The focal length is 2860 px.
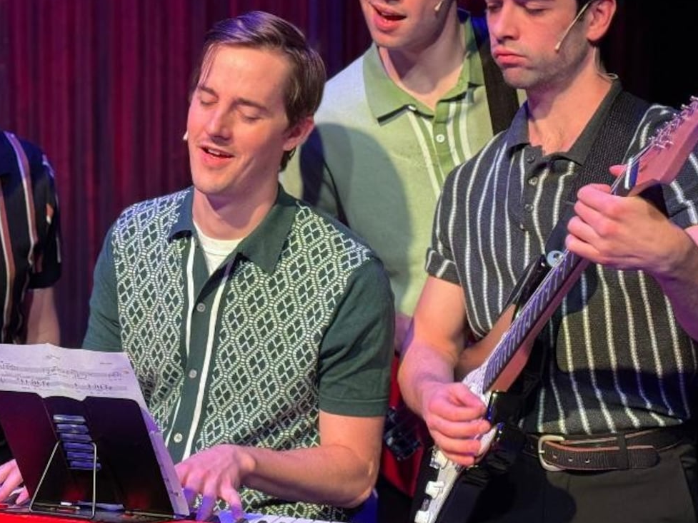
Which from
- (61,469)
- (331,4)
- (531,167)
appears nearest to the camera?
(61,469)

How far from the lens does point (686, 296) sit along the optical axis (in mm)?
4401

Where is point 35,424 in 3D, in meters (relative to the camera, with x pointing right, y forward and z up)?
(-0.47, 4.29, -0.25)

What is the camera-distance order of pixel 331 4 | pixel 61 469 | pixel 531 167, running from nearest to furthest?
pixel 61 469 < pixel 531 167 < pixel 331 4

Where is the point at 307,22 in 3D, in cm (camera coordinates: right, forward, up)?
(-14, 987, 83)

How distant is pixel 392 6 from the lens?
259 inches

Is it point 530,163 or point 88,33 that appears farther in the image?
point 88,33

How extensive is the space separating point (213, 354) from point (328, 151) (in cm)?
146

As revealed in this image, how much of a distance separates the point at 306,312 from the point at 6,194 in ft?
4.16

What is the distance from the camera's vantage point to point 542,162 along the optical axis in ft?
17.0

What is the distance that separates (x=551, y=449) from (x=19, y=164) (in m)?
2.01

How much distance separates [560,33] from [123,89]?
4.96m

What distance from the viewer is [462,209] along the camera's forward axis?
5494 mm

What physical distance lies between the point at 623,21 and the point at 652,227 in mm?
6098

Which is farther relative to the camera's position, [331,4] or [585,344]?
[331,4]

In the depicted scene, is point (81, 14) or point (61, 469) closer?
point (61, 469)

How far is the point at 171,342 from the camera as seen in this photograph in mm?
5580

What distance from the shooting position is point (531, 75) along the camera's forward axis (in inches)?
204

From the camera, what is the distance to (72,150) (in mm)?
10050

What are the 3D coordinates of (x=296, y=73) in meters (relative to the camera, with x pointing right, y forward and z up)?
(-0.11, 5.76, 0.38)

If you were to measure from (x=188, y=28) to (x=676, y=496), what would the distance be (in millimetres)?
5212

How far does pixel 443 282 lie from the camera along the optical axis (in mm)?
5557

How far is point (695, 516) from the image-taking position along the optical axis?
497 cm
